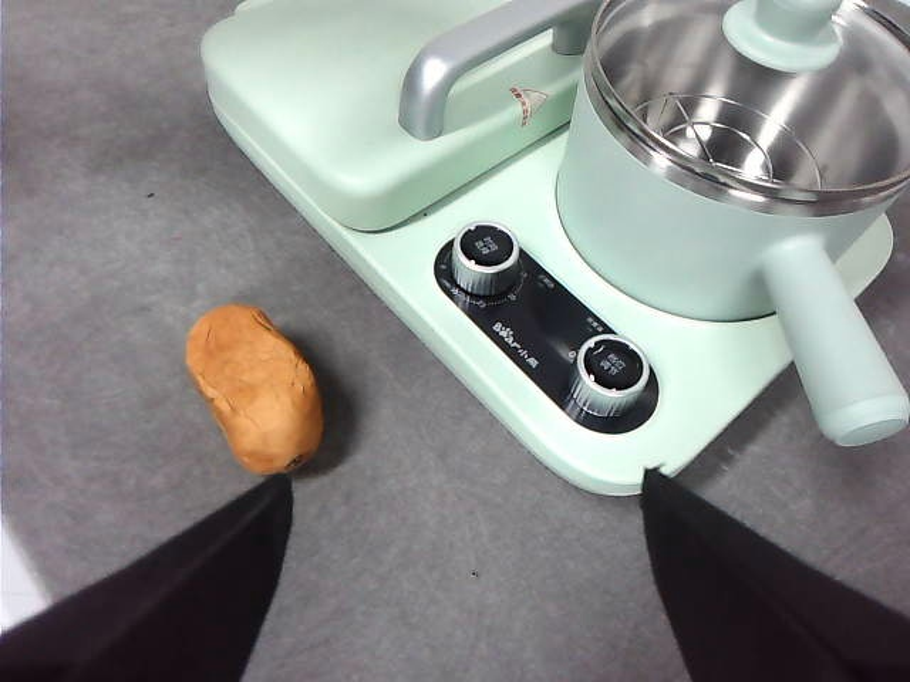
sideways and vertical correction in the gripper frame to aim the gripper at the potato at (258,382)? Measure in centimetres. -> The gripper should go 9.9 cm left and 5.7 cm down.
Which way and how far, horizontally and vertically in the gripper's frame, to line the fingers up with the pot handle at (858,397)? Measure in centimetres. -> Move 14.1 cm right and 3.2 cm down.
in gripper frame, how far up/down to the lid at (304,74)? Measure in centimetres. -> The up/down offset of the lid at (304,74) from the tool axis, in the gripper's frame, is 8.0 cm up.
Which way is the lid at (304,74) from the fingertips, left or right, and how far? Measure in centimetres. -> Should be 8.8 cm left.
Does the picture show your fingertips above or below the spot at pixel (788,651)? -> The fingertips appear above the spot at pixel (788,651) in the picture.
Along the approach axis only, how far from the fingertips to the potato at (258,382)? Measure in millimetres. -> Looks like 172 mm.
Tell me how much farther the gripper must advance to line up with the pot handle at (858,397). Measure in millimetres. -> 106 mm from the fingertips.
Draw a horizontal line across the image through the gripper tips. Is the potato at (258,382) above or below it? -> In the image, the potato at (258,382) is above the gripper tips.
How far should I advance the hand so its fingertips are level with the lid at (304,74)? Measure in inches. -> 10.9 in or so.
